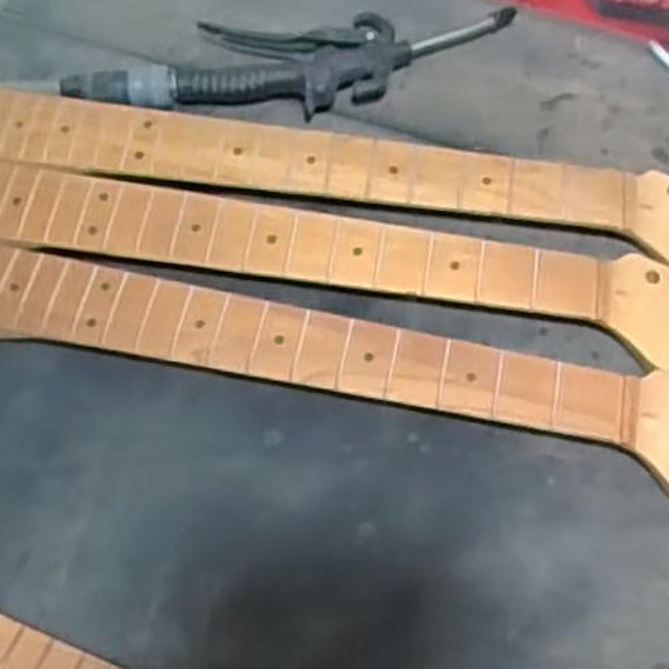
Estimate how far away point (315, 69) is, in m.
0.642
